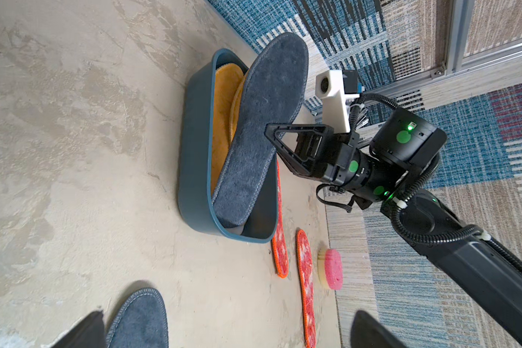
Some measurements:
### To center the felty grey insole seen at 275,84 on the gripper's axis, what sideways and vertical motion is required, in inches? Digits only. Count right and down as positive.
2.4, -1.7

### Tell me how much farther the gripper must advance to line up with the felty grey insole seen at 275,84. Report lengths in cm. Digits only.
29.7

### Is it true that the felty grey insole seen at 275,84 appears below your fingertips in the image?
no

